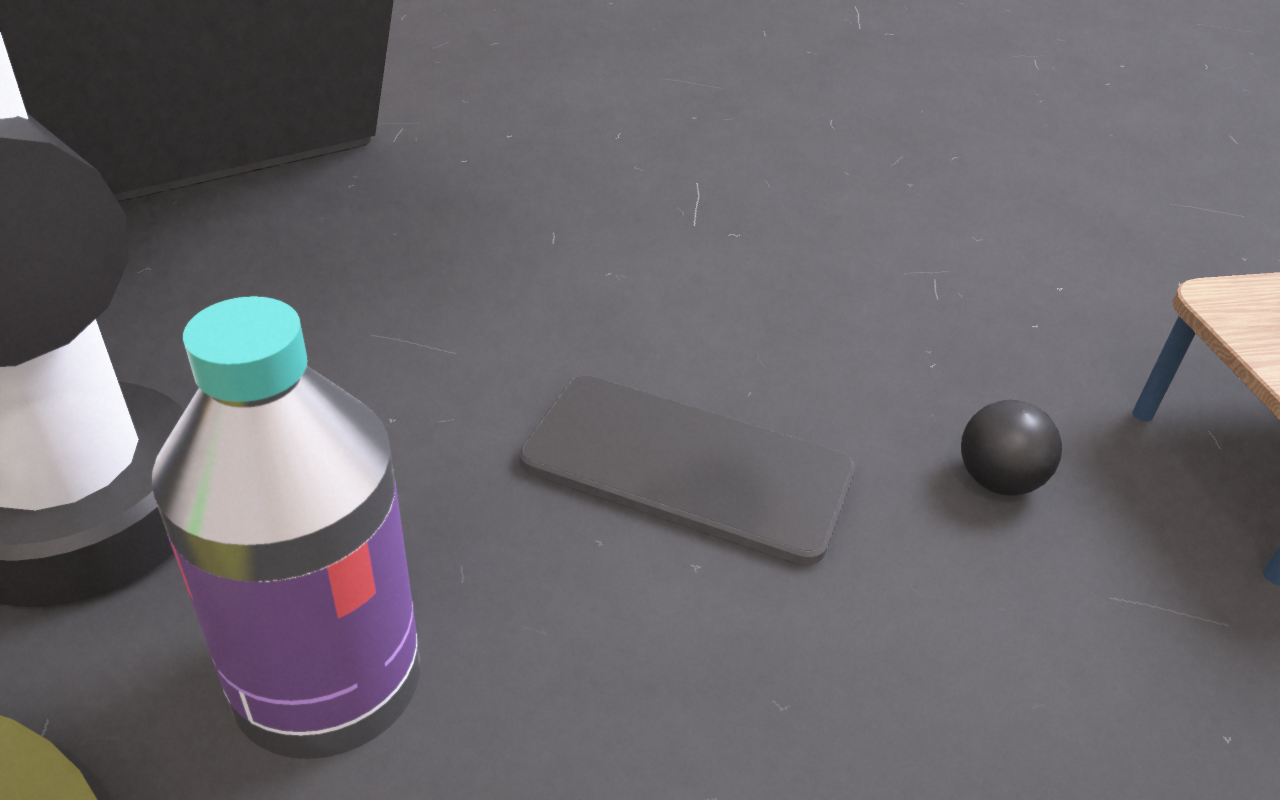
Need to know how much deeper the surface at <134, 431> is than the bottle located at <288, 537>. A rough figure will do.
approx. 130 millimeters
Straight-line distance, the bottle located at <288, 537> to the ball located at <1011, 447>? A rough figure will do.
approx. 303 millimeters
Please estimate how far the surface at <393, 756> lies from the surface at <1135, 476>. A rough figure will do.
approx. 354 millimeters
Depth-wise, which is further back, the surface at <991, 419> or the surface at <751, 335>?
the surface at <751, 335>
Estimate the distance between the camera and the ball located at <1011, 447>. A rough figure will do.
approx. 449 millimeters
